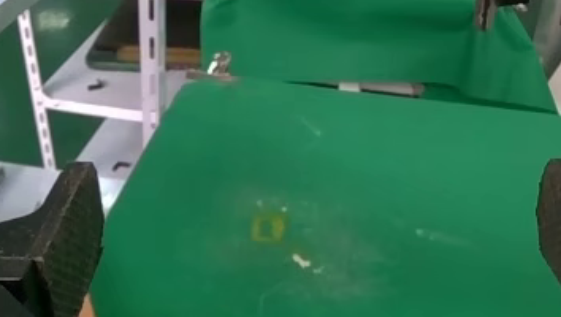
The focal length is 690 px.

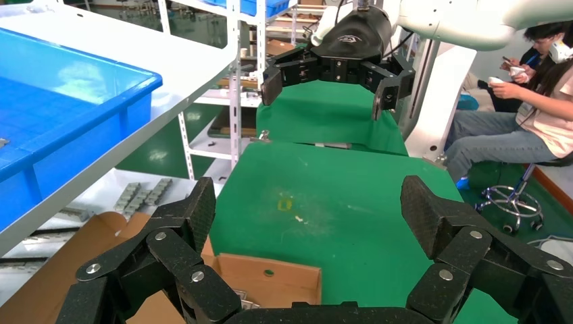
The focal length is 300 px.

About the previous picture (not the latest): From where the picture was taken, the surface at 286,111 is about 35 inches away.
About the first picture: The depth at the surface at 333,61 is 56 inches.
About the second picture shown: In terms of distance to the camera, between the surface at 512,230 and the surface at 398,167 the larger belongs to the surface at 512,230.
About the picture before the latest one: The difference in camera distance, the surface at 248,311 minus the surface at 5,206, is -11 inches.
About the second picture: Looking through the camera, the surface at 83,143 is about 12 inches away.
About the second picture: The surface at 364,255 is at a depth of 23 inches.
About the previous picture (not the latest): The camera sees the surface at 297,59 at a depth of 56 inches.
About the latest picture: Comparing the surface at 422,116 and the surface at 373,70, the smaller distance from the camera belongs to the surface at 373,70.
